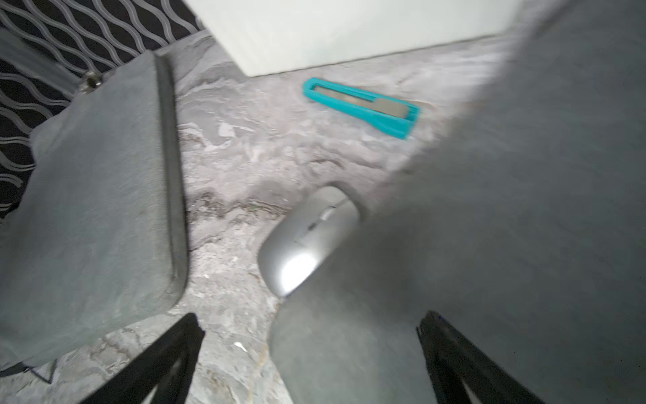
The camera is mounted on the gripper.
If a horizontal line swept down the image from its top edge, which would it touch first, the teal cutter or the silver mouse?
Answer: the teal cutter
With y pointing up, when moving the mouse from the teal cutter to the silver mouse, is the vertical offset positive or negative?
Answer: negative
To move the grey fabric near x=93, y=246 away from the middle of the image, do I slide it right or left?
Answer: left
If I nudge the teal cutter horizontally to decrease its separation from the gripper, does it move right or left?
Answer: left
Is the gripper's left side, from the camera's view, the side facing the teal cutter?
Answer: no
